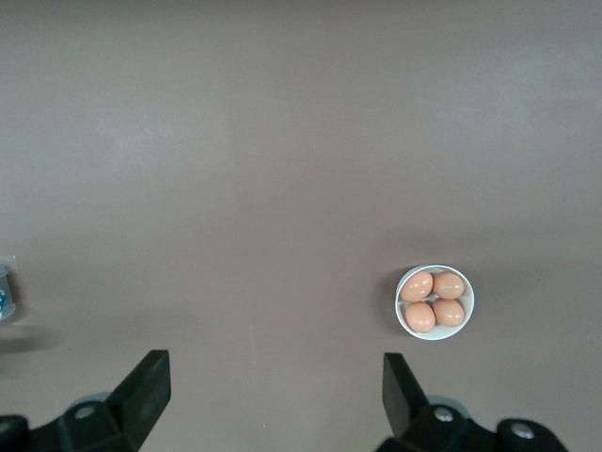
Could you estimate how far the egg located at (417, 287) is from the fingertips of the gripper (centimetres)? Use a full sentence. From the fingertips, the distance to the egg located at (417, 287) comes to 42.0 cm.
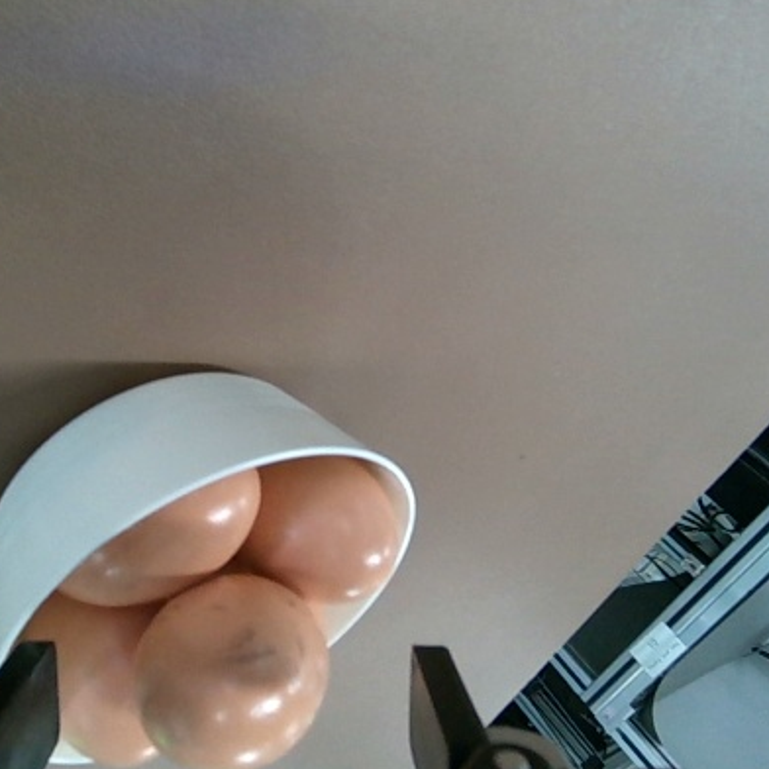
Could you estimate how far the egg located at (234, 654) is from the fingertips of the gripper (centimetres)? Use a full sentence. From the fingertips, the distance to the egg located at (234, 654) comes to 0.5 cm.
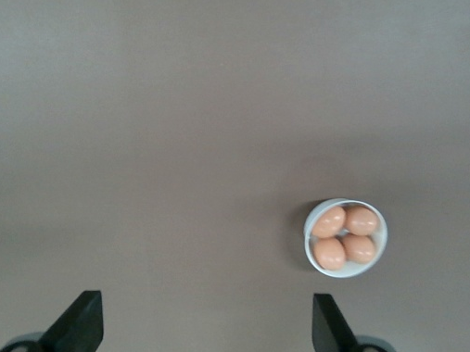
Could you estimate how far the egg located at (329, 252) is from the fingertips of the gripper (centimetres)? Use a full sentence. From the fingertips, the distance to the egg located at (329, 252) comes to 37.7 cm.
